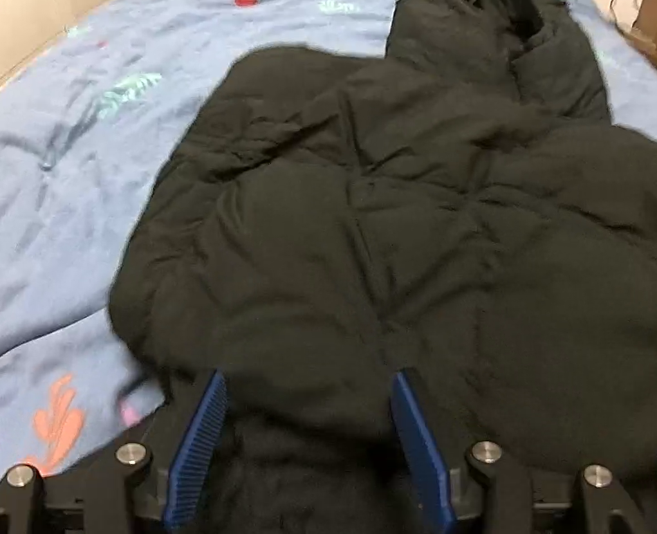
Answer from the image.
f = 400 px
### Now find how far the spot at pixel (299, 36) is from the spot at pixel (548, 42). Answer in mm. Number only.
313

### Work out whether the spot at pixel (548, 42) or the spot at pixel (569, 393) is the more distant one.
spot at pixel (548, 42)

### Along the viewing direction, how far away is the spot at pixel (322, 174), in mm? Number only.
176

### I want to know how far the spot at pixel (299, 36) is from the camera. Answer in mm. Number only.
463

